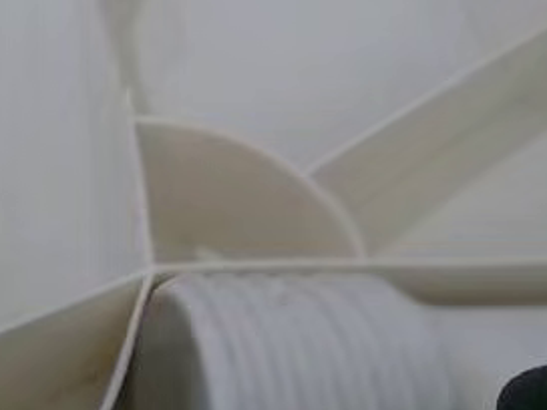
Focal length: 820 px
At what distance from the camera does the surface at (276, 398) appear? 11.4 centimetres
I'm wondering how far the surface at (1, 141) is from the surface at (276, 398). 11.6 centimetres
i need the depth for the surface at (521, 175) 23.0 centimetres
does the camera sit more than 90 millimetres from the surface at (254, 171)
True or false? True
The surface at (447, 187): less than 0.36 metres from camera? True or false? True
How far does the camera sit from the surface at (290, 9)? 24.4 centimetres
